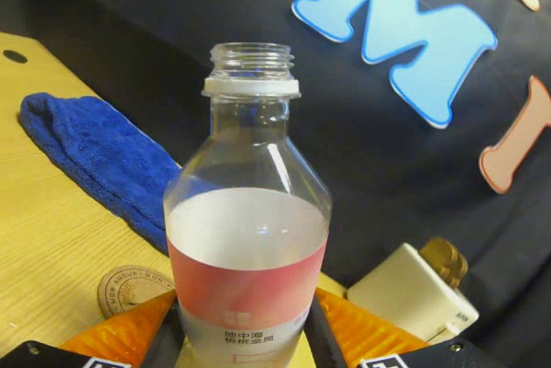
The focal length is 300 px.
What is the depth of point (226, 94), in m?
0.08
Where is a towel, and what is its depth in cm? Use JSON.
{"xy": [106, 154], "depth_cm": 29.4}
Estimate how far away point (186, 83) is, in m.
0.48
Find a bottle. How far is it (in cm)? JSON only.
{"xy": [245, 202], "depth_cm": 8.0}
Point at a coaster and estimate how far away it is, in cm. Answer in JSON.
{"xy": [131, 285], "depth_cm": 19.0}
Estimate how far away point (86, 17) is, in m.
0.48
